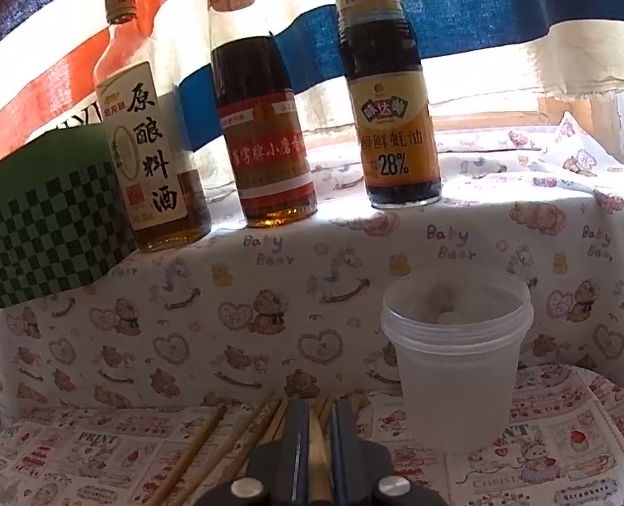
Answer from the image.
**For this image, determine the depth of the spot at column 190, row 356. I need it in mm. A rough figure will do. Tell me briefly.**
320 mm from the camera.

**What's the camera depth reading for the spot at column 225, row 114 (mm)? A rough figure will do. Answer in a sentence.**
It's about 287 mm away.

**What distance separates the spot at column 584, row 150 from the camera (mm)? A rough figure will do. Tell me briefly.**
About 323 mm from the camera.

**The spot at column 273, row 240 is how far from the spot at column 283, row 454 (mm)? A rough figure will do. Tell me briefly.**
approx 206 mm

